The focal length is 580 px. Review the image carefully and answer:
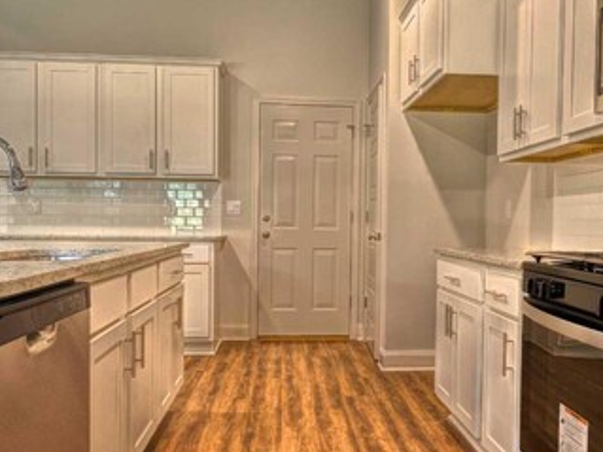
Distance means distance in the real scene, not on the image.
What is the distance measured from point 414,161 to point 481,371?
191 centimetres

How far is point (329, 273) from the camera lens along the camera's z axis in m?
5.10

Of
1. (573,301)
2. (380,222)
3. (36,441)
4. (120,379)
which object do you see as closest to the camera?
(36,441)

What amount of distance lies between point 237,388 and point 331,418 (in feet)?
2.58

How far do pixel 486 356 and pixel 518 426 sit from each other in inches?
15.2

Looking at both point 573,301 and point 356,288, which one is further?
point 356,288

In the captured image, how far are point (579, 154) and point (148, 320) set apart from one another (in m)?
1.98

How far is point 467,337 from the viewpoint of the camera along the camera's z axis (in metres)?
2.58

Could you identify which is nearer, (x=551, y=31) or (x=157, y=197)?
(x=551, y=31)

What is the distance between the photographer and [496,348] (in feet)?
7.34

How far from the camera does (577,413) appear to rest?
154 centimetres

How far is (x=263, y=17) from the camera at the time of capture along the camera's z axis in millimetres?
5134

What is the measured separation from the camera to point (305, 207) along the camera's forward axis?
16.8ft

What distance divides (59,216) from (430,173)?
314 cm

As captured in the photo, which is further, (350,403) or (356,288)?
(356,288)

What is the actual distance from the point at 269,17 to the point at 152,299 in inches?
135

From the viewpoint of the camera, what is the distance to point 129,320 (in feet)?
6.98

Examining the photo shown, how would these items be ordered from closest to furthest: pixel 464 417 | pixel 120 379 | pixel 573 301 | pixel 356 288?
pixel 573 301
pixel 120 379
pixel 464 417
pixel 356 288

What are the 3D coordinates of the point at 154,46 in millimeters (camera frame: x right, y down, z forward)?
(-1259, -1544, 5108)

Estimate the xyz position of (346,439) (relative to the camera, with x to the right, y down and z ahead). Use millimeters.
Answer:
(219, 1015, 2736)

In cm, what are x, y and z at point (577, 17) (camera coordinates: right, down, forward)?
(101, -76, 210)

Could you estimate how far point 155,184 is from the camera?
5066 millimetres

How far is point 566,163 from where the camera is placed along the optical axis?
2.76 metres
